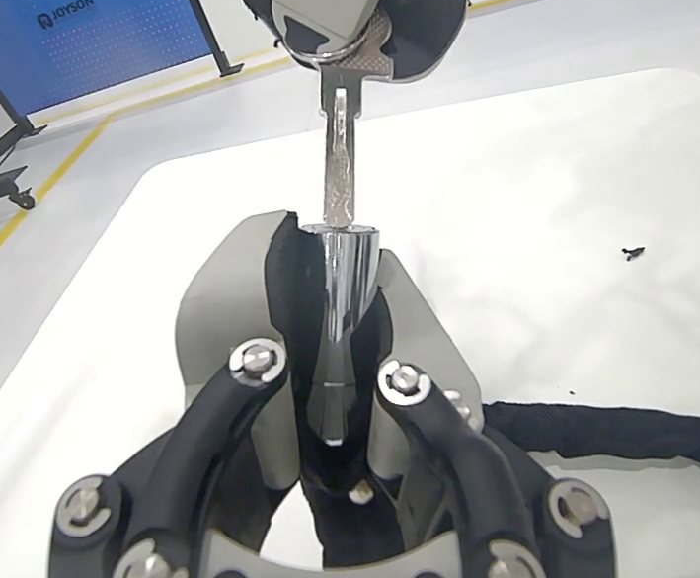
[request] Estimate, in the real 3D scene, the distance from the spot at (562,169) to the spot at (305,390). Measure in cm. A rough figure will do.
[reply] roughly 35 centimetres
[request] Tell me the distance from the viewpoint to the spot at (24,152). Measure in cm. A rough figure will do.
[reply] I'd estimate 286 centimetres.
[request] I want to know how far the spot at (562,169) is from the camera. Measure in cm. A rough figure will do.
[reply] 38 centimetres, roughly.
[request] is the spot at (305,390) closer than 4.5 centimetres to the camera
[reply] No
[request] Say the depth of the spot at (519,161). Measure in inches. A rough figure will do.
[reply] It's 16 inches away.
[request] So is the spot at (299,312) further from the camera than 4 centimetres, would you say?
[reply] Yes
